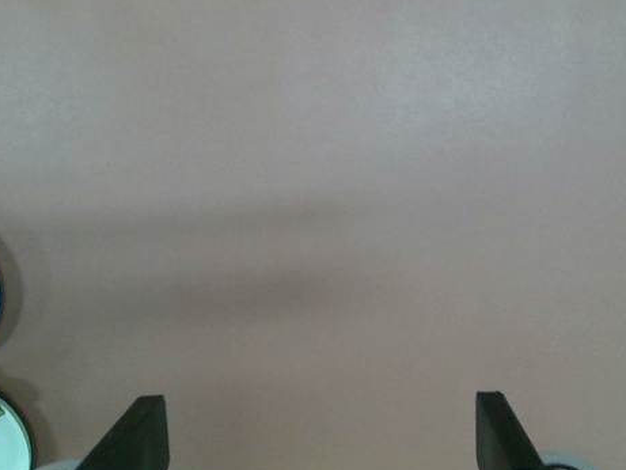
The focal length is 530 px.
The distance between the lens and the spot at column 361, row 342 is 65 centimeters.
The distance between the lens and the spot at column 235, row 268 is 65 centimeters.
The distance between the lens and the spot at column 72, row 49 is 62 centimeters.
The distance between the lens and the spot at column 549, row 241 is 60 centimeters.
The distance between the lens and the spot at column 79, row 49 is 61 centimeters.
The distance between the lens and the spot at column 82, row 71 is 62 centimeters.
